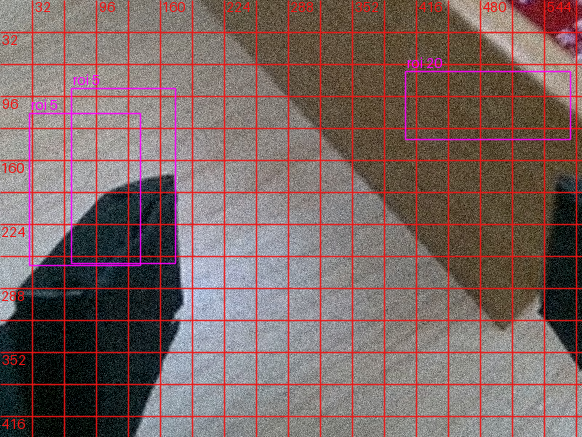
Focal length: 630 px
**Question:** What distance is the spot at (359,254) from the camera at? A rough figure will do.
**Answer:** 19 cm

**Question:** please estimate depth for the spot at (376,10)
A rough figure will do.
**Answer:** 16 cm

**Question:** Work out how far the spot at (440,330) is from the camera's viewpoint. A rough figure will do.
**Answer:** 18 cm

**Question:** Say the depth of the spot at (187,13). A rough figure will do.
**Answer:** 23 cm

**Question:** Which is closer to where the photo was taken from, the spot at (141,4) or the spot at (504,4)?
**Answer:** the spot at (504,4)

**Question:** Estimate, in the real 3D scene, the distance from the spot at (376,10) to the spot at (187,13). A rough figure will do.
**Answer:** 10 cm

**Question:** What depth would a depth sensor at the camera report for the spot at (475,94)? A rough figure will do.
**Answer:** 14 cm

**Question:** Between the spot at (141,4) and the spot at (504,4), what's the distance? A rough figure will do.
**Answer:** 14 cm

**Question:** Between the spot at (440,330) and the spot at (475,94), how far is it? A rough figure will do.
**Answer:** 7 cm

